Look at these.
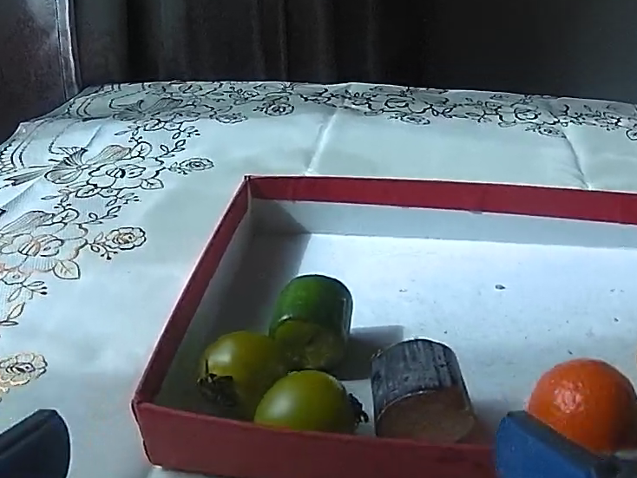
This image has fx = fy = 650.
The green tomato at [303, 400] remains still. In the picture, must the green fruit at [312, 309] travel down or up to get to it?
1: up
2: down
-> 2
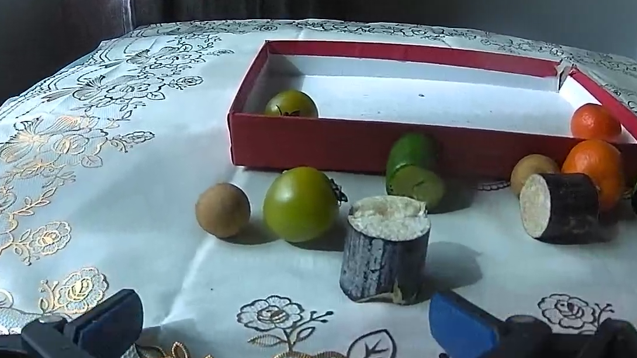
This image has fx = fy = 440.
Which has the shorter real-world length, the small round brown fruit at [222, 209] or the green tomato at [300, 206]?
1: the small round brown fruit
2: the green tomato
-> 1
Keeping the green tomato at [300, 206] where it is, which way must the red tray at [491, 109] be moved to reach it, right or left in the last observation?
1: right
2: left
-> 2
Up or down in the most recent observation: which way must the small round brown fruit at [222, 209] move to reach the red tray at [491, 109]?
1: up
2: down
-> 1
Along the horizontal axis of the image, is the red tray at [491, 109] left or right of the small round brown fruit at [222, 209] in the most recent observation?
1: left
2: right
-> 2
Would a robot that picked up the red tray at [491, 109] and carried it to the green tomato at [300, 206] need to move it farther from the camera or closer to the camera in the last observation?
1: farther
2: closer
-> 2
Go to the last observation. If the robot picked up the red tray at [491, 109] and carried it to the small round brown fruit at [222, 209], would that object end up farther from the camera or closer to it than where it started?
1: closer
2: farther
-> 1
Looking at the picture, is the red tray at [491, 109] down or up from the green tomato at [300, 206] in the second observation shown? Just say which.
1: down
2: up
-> 2
